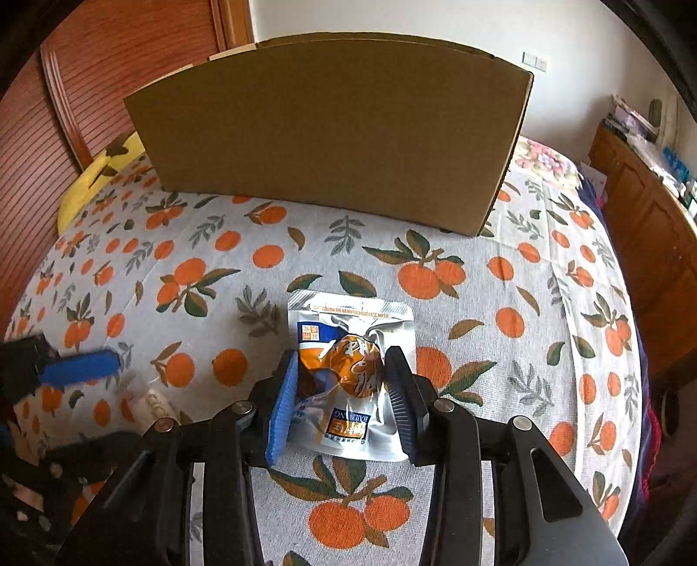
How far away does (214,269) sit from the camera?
166 mm

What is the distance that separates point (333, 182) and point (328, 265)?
0.06m

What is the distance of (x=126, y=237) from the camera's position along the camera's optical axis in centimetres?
19.7

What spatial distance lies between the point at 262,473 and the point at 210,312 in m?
0.10

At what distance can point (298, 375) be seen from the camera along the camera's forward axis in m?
0.11

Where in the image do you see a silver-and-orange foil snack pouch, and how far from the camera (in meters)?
[349,375], 0.109 meters

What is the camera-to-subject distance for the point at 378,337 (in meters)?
0.13

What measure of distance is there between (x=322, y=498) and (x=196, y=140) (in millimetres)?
244

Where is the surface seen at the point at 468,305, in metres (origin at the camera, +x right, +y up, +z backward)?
(0.074, -0.010, -0.143)

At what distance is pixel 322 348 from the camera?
4.62 inches

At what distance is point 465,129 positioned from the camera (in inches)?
4.36

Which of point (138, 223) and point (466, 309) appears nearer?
point (466, 309)

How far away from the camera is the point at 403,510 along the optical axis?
0.282 feet

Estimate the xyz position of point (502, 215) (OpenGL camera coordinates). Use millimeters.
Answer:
(133, 60, -187)

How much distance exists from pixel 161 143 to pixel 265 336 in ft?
0.65

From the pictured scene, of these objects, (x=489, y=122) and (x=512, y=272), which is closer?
(x=489, y=122)

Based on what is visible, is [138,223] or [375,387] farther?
[138,223]

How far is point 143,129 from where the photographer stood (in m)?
0.16
